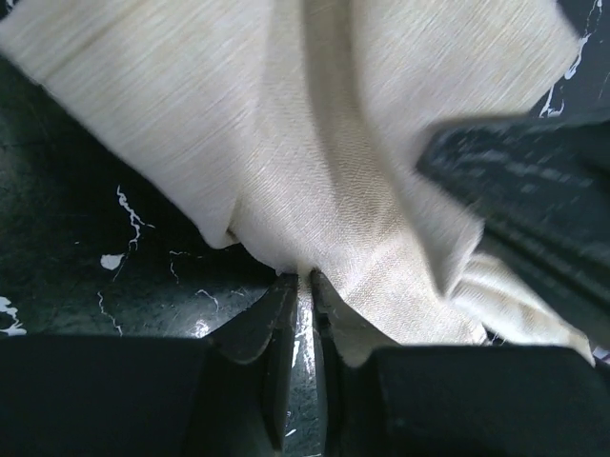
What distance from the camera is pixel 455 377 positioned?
3.2 centimetres

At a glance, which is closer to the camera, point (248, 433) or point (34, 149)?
point (248, 433)

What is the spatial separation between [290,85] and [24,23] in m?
0.063

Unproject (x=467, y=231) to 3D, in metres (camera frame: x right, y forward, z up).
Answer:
(0.040, 0.091, 0.000)

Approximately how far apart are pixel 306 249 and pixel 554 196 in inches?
2.90

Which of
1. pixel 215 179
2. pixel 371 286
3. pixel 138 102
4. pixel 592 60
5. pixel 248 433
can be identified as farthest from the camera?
pixel 592 60

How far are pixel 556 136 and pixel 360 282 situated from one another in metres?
0.083

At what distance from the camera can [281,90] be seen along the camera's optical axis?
0.108m

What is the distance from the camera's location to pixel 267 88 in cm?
10.4

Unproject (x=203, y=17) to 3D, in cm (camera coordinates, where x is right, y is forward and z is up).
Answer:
(-2.3, 8.1, 4.7)

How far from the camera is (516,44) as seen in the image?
8.9 cm

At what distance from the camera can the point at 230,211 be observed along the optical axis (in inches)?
4.44

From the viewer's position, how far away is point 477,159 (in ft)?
0.290

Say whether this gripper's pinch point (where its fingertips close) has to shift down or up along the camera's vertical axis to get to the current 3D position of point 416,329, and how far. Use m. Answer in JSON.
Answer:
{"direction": "down", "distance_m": 0.031}

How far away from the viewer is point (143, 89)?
0.082 m

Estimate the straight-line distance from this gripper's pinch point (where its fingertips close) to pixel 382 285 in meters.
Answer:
0.034

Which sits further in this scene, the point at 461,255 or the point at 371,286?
the point at 371,286

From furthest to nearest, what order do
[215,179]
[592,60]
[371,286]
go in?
[592,60]
[371,286]
[215,179]

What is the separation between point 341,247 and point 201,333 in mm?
62

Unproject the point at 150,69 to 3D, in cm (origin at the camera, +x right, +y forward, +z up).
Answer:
(-3.4, 8.1, 3.5)

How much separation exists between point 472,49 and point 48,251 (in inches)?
4.84

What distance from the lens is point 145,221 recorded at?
11.2cm

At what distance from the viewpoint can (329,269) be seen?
139 millimetres

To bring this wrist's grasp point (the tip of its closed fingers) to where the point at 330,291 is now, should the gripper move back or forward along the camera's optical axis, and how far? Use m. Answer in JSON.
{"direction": "back", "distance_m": 0.031}

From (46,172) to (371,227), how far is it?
100mm

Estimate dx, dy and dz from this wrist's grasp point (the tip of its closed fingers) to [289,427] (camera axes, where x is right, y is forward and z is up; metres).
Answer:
(-0.007, 0.048, -0.085)

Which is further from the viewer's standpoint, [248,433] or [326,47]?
[326,47]
